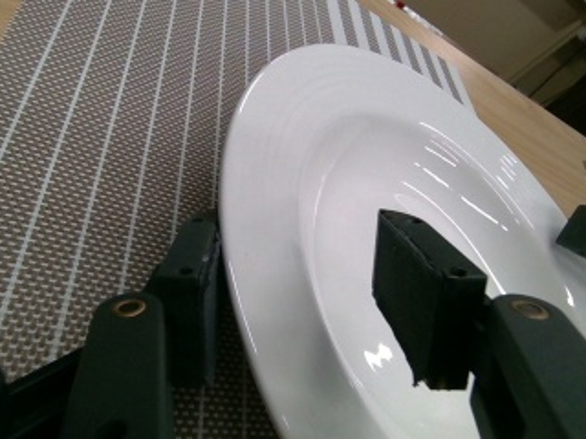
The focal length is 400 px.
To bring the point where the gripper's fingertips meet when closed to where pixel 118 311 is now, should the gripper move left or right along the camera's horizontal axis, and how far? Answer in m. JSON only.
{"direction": "left", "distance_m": 0.032}

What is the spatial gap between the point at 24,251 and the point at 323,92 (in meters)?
0.108

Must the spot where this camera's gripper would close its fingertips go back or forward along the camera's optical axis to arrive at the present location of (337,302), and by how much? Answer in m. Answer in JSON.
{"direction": "forward", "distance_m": 0.020}

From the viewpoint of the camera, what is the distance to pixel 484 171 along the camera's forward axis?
20.5 cm

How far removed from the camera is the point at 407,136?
0.614ft

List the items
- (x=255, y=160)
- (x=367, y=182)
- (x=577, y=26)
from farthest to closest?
(x=577, y=26), (x=367, y=182), (x=255, y=160)

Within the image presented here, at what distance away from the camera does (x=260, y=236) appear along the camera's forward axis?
9.1 cm

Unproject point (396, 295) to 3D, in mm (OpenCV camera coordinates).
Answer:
(22, 16, 88)

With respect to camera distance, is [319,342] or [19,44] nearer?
[319,342]

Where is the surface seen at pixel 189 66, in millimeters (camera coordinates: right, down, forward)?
(-45, -66, 167)

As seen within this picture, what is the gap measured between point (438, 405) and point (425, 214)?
87 millimetres

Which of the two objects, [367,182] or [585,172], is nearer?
[367,182]

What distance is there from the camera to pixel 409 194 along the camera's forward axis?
0.191 meters

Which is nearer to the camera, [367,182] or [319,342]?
[319,342]

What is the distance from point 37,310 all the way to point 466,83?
0.373 m

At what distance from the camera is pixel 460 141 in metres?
0.204

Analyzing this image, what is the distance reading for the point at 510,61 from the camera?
1796 mm

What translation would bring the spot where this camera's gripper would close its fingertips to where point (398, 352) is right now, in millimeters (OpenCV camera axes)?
(33, 40, 27)

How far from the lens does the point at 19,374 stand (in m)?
0.086

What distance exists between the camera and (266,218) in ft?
0.309

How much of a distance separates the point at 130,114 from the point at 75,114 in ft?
0.061

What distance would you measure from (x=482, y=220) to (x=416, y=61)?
16.7 cm

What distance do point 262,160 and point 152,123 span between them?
64mm

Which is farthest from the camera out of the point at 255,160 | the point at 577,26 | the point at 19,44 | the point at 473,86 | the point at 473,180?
the point at 577,26

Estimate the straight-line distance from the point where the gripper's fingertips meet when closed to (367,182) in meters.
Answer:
0.073

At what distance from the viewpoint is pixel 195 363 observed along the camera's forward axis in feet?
0.232

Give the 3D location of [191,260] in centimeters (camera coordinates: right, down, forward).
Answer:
(-1.9, 0.8, 7.4)
